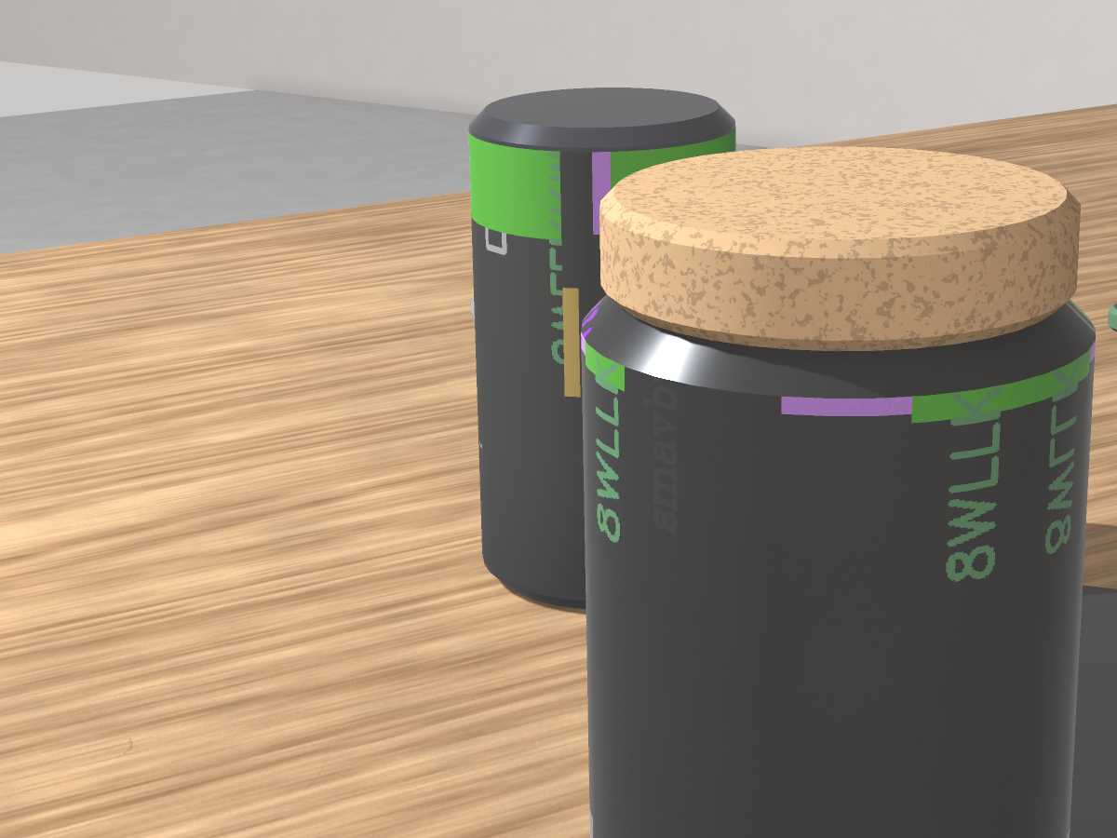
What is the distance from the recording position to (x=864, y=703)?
0.308 metres

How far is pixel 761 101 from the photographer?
14.254 ft

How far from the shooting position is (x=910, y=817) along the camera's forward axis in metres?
0.314

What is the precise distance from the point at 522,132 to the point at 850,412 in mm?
256

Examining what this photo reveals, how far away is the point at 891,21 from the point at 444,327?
3.436 metres

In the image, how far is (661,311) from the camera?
307 millimetres

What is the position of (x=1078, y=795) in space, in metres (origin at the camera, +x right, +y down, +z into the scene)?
(0.103, 0.075, 0.451)

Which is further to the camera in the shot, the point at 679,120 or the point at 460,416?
the point at 460,416

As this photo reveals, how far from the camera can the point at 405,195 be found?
13.151ft

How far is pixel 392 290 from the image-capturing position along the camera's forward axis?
88.5cm

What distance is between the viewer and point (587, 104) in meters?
0.564

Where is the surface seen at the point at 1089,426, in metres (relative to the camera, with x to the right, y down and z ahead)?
(0.075, 0.001, 0.322)

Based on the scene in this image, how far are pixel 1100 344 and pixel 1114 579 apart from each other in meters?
0.225

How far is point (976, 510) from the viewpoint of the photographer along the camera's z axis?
30.3cm

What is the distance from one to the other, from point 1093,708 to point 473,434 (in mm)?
267

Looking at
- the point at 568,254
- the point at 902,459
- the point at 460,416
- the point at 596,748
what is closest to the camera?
the point at 902,459
